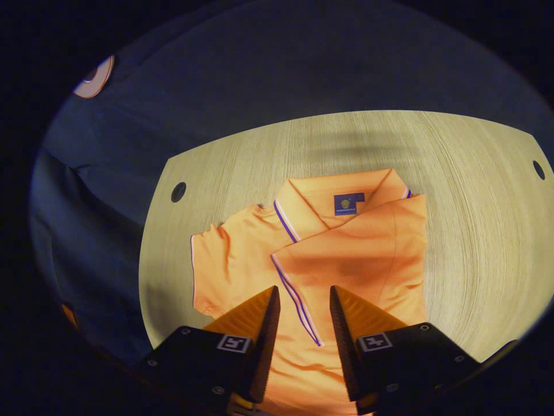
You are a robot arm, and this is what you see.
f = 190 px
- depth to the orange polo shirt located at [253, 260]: 0.246 m
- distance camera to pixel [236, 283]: 0.243 m
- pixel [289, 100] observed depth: 0.284 m
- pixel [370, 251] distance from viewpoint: 0.183 m
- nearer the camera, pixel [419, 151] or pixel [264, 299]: Pixel [264, 299]
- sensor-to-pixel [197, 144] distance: 0.441 m
